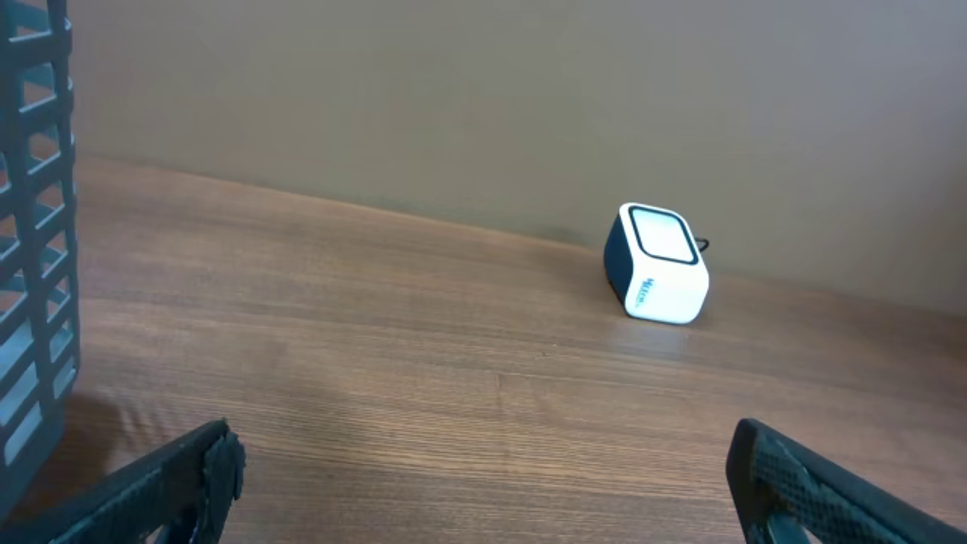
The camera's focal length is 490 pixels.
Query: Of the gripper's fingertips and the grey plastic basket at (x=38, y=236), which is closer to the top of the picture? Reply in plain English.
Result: The grey plastic basket at (x=38, y=236) is nearer the top of the picture than the gripper's fingertips.
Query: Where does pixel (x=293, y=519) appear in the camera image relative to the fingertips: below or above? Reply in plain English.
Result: In the camera image, pixel (x=293, y=519) is below the fingertips.
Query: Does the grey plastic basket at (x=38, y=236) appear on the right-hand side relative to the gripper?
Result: no
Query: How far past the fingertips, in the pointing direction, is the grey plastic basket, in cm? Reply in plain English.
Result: Along where the gripper points, the separation between its tips and the grey plastic basket is 10.5 cm.
